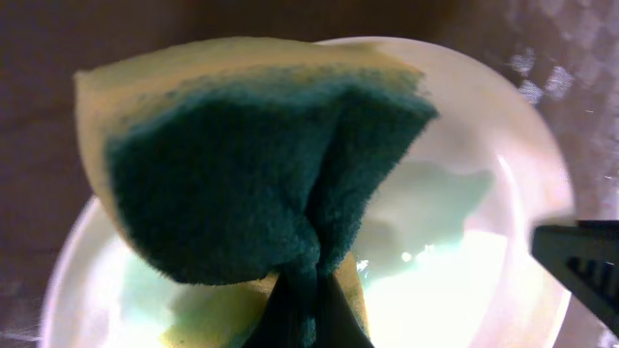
Query: From point column 401, row 238, how far is point column 596, row 39 (cm)? Leave out the unit.
Result: 12.4
Query: How far does point column 401, row 238 lie from the point of view of this shot (cm)? Leave out the unit.
Result: 12.5
Query: Report the depth value at point column 520, row 73. Give it in cm. Leave out the unit.
Result: 13.1
Query: Between point column 309, row 304 and point column 596, row 39, which is nearer the lens?
Result: point column 309, row 304
Query: Give me the range from the camera to point column 552, row 215. Give it in cm. Leave out the unit.
Result: 13.5
Query: For this image, determine the depth of point column 589, row 80. Give it in cm. Leave out the unit.
Result: 14.1
Query: From where this photo was taken, how far away is point column 445, row 227 (cm)? Leave out the unit.
Result: 13.1
